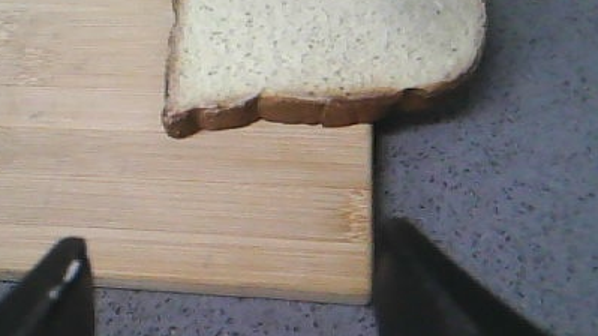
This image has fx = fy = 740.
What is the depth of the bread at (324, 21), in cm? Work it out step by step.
True span ≈ 13.6 cm
Opposite edges: (171, 33), (485, 10)
Span in the image = √((485 − 171)² + (33 − 10)²) = 315 px
Depth = focal length × true span / span in the image = 740 × 13.6 / 315 = 31.9 cm
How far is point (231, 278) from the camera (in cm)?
28.0
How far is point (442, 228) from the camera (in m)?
0.297
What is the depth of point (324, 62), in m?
0.310
